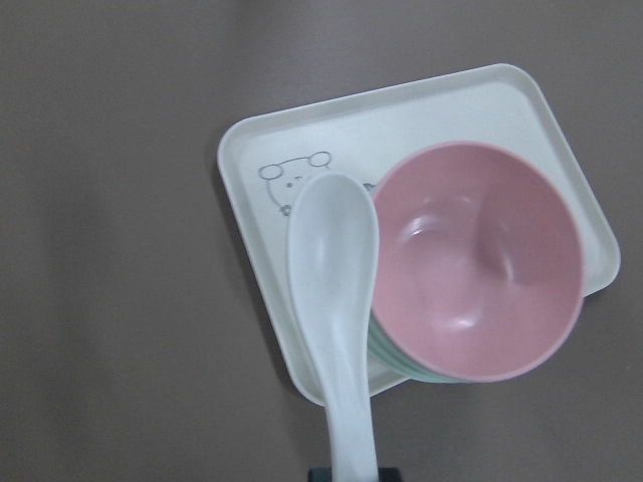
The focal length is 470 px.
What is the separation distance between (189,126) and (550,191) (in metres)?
0.255

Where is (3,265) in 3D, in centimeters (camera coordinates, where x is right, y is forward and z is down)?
(-20.2, 29.6, 1.4)

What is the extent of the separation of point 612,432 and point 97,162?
44.2cm

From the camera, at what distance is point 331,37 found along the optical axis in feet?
1.349

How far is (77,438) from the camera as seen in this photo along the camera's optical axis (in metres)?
0.279

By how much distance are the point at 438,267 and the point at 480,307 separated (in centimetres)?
3.8

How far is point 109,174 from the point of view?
0.329 metres

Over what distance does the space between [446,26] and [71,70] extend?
0.332m

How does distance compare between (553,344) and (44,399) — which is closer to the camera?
(553,344)

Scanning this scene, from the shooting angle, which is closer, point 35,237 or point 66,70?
point 35,237

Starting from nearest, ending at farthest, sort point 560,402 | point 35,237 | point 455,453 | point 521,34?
point 35,237
point 455,453
point 560,402
point 521,34

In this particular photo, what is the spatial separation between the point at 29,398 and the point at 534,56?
515 mm

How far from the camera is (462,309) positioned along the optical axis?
315 millimetres

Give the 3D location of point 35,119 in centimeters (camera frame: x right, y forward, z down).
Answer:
(-20.1, 32.7, -8.7)

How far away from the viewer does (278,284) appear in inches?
13.19

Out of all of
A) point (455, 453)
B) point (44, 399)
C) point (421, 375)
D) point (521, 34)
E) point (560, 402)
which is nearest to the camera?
point (421, 375)

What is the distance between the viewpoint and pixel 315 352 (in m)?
0.157

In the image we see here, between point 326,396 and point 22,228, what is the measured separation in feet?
0.841

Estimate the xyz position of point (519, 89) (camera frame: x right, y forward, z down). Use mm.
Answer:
(189, 445, -147)

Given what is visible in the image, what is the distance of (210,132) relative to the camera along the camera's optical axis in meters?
0.357

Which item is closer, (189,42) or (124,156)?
(124,156)

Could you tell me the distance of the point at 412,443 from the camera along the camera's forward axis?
32.8cm

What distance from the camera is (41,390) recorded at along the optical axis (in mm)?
281
